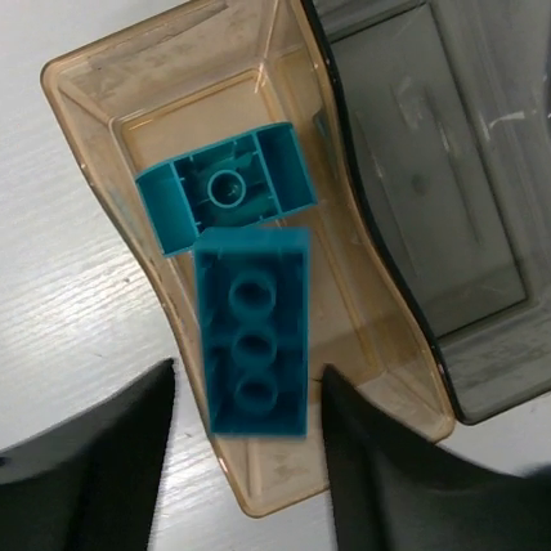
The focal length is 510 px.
To reach the long teal lego near (256, 328), which way would the orange-brown container near (88, 89) need to slide across the image, right or left? Answer: right
In this photo, is the smoky grey container near (458, 192) on the left or the right side of the gripper? Answer: right
Considering only the vertical axis of the image, is the orange-brown container near (88, 89) down or up from the long teal lego near (256, 328)? Answer: up
Compared to the long teal lego near (256, 328), which way vertically is the smoky grey container near (458, 192) in the image, down or up? Answer: up
If the gripper moves 48 mm forward, will its fingertips undershoot the orange-brown container near (88, 89)? Answer: yes
The smoky grey container near (458, 192) is where the long teal lego near (256, 328) needs to go. Does it have to move closer to the camera or farther from the camera? Answer: farther
